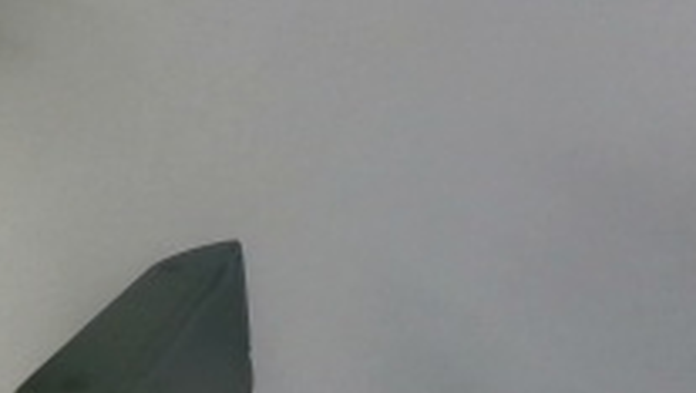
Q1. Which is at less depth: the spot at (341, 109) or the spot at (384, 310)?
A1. the spot at (384, 310)

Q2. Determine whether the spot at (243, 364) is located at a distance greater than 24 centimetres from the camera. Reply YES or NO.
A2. NO

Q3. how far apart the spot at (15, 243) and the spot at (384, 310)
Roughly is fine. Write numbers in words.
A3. ten centimetres

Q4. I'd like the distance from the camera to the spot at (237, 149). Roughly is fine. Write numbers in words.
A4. twenty-one centimetres

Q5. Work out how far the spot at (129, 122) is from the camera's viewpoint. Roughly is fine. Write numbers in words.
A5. twenty-three centimetres

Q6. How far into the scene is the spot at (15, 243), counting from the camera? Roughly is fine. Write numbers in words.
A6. twenty centimetres

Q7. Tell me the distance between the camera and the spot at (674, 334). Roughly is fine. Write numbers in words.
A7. fifteen centimetres

